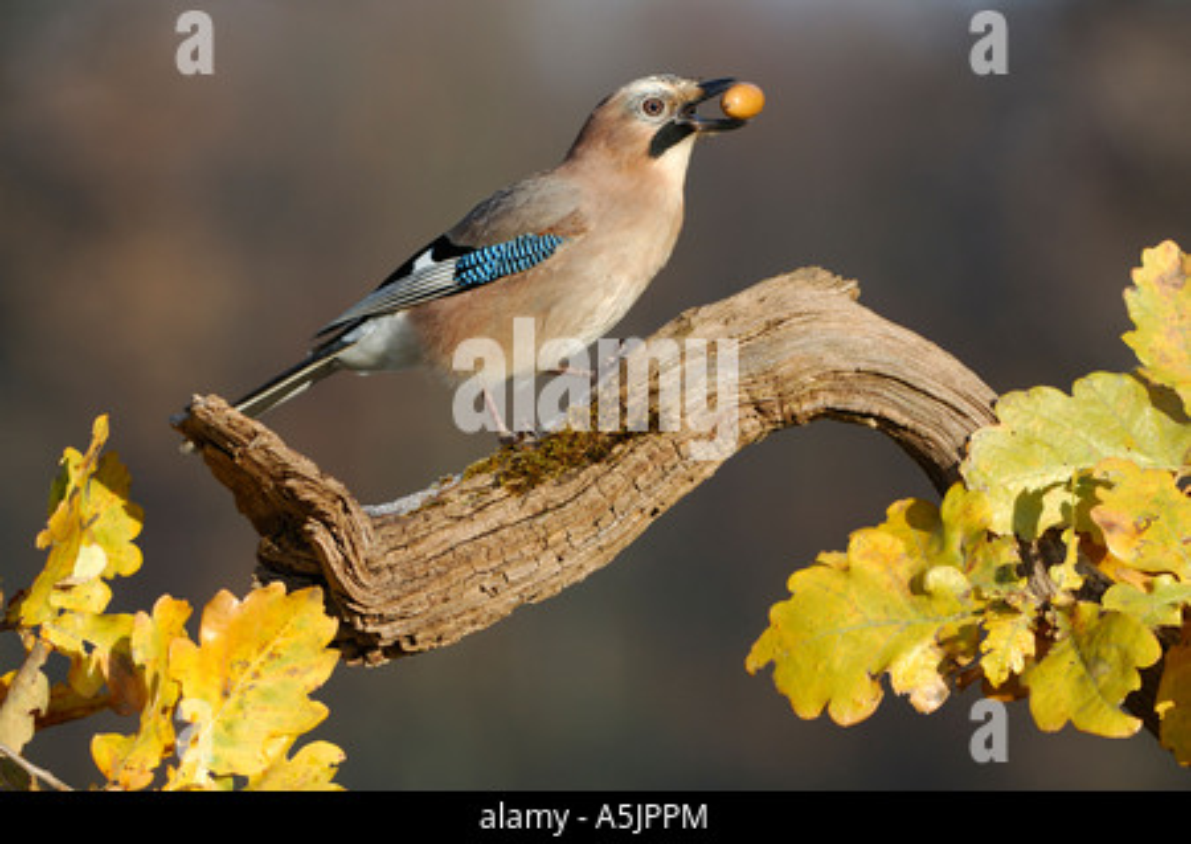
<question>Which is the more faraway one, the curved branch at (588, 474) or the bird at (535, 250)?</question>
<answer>The bird</answer>
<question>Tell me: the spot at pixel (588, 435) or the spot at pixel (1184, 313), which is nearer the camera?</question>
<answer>The spot at pixel (1184, 313)</answer>
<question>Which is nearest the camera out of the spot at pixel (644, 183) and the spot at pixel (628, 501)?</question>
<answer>The spot at pixel (628, 501)</answer>
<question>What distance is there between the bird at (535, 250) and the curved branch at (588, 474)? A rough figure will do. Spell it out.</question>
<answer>Twenty-nine centimetres</answer>
